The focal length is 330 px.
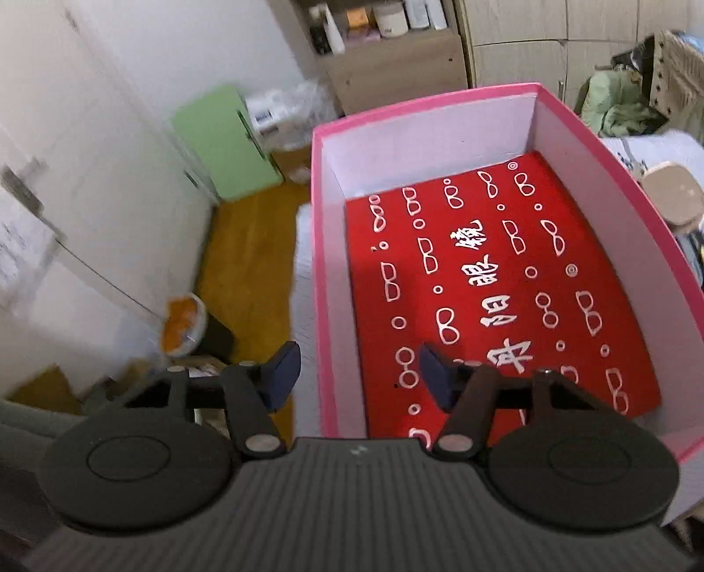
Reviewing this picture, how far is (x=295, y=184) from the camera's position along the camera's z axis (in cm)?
154.9

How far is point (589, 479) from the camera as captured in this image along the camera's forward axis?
38 millimetres

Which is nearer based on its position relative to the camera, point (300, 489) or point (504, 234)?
point (300, 489)

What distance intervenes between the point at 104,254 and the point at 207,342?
0.51m

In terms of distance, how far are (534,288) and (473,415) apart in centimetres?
18.4

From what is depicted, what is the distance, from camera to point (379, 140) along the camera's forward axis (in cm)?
26.6

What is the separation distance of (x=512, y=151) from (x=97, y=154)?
53.25 inches

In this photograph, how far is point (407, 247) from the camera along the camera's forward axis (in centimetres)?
26.3

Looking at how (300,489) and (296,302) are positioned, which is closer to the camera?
(300,489)

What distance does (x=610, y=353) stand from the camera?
172mm

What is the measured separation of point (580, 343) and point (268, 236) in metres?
1.37

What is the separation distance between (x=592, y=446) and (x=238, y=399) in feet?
0.28

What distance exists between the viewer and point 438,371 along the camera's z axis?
4.50 inches

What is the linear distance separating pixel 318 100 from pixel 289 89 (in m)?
0.13

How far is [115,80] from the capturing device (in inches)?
38.57

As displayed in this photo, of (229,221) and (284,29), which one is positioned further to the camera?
(229,221)

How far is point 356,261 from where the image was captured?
0.858ft

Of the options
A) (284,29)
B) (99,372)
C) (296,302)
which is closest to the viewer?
(296,302)

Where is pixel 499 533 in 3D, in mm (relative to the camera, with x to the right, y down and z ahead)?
(21, 39, 34)

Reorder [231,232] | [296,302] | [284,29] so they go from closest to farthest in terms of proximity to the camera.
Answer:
[296,302]
[284,29]
[231,232]

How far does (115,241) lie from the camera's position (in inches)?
38.59

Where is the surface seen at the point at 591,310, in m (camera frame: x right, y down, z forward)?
(0.169, 0.028, 0.192)

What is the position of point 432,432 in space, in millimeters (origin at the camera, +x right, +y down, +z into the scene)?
(47, 100, 184)
